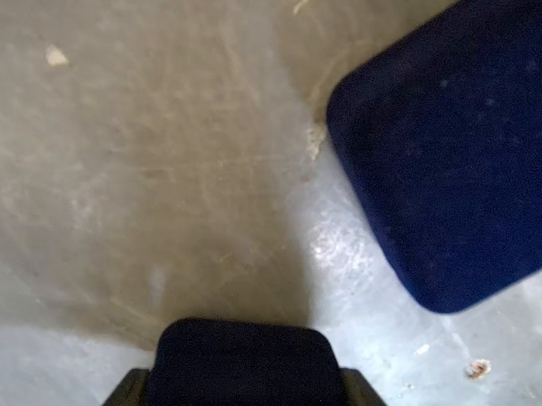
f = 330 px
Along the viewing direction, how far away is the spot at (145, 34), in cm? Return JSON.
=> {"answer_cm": 6.7}
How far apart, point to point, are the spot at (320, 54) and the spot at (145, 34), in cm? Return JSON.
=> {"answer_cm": 3.9}
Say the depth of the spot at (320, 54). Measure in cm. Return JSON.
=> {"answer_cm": 7.6}
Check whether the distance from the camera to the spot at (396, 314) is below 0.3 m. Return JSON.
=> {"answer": true}
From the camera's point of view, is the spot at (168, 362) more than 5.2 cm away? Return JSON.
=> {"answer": true}
